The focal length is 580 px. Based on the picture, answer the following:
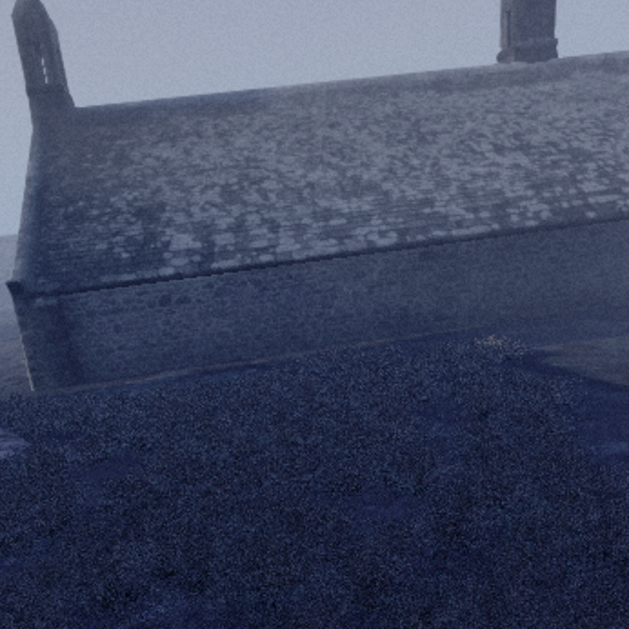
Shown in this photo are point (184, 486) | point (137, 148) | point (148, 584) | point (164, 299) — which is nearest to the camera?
point (148, 584)

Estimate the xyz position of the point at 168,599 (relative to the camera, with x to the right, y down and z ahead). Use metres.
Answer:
(-1.50, 2.92, 5.48)

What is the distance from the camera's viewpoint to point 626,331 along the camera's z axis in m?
16.4

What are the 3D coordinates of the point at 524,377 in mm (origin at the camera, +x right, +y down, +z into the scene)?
(4045, 1302, 11717)

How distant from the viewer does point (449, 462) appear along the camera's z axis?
7792mm

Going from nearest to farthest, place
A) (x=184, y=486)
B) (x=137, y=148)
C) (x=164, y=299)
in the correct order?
(x=184, y=486) < (x=164, y=299) < (x=137, y=148)

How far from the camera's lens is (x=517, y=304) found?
66.1ft

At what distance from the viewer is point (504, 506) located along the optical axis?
6.52m

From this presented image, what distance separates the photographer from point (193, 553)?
5.36 metres

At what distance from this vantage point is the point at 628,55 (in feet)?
88.6

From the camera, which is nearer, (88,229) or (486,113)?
(88,229)

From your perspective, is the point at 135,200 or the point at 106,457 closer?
the point at 106,457

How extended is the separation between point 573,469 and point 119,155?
18.6 meters

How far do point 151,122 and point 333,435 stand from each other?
1713 centimetres

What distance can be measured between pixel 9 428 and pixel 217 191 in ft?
35.1

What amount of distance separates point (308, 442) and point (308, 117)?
1703 centimetres

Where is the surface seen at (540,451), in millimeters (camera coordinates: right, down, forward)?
(2895, 1812, 7613)

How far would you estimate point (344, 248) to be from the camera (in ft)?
61.1

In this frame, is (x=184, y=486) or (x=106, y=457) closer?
(x=184, y=486)

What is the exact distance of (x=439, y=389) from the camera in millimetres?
11394

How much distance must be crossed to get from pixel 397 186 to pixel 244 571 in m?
17.0

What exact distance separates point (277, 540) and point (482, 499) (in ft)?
7.85

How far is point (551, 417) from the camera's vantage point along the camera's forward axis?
9.53 m
